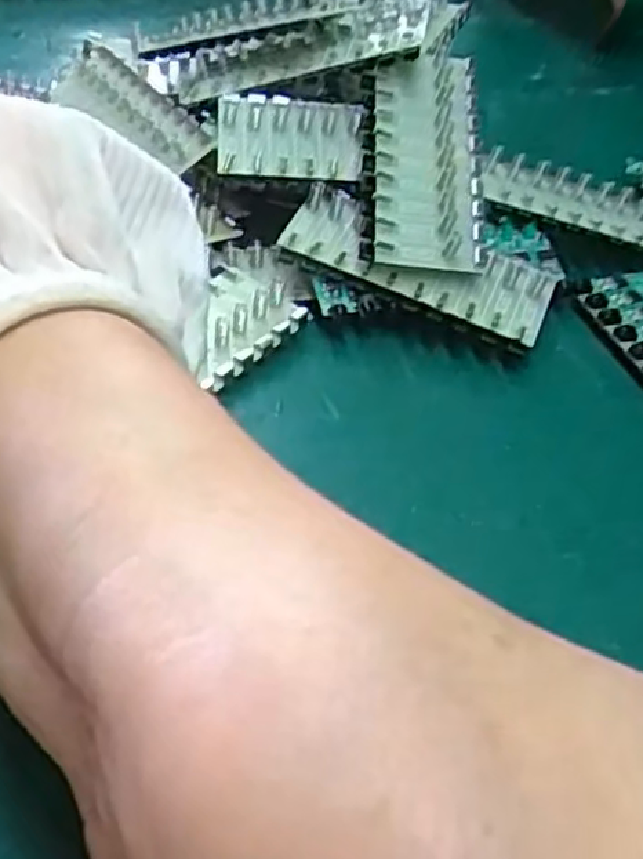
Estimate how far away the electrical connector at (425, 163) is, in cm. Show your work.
Endpoints: (425, 53), (425, 269)
Physical size: about 6.6 cm
Size in the image = 269 - 53 = 216 px
Focal length: about 920 px
Depth = focal length * physical size / size in the image = 920 * 6.6 / 216 = 28.1 cm
